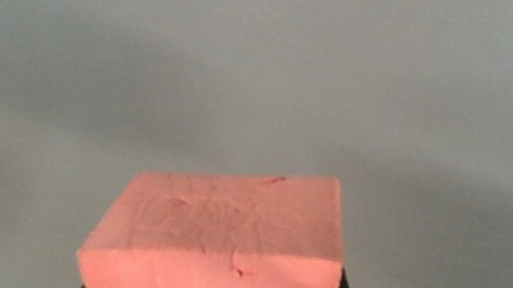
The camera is 35.2 cm above the table.
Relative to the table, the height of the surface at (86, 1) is 0.0 cm.
